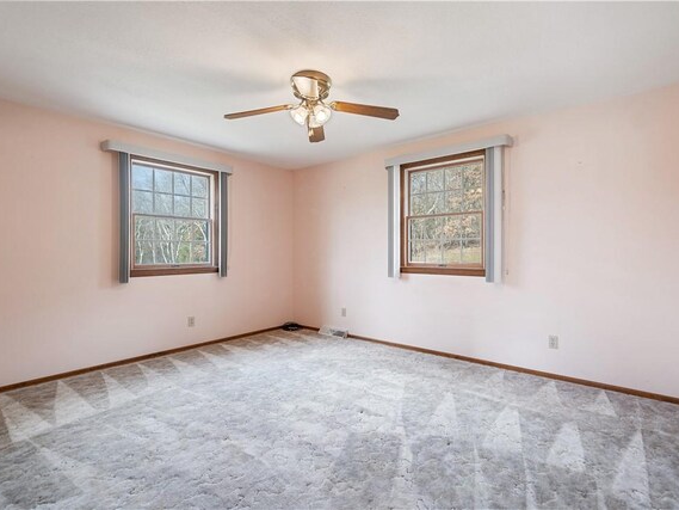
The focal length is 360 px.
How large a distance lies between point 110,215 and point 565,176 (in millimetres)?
4353

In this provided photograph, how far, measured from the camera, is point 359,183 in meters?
4.77

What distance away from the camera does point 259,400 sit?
9.34ft

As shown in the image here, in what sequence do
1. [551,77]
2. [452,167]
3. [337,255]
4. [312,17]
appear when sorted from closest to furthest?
[312,17] → [551,77] → [452,167] → [337,255]

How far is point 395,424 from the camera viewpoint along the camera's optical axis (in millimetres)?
2429

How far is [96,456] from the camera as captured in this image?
82.0 inches

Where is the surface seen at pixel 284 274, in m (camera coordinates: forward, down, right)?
(5.54, 0.29, -0.83)

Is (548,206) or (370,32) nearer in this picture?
(370,32)

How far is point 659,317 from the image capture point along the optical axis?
278 cm

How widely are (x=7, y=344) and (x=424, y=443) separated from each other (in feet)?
11.3

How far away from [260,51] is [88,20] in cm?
93

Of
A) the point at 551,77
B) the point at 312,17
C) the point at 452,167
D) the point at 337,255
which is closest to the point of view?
the point at 312,17

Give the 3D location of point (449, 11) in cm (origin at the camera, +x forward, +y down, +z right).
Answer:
(193, -130, 58)

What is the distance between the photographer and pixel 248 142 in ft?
13.9

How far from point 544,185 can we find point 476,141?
0.78m

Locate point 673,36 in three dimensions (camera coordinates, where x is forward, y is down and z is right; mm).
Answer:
(2127, -1298, 1986)

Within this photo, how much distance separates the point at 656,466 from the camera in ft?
6.29

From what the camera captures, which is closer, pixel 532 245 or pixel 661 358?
pixel 661 358

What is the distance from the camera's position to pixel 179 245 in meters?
4.33

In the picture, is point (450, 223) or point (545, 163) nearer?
point (545, 163)

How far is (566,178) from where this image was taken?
3205 mm

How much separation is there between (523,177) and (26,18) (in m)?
3.80

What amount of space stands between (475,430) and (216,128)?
3525mm
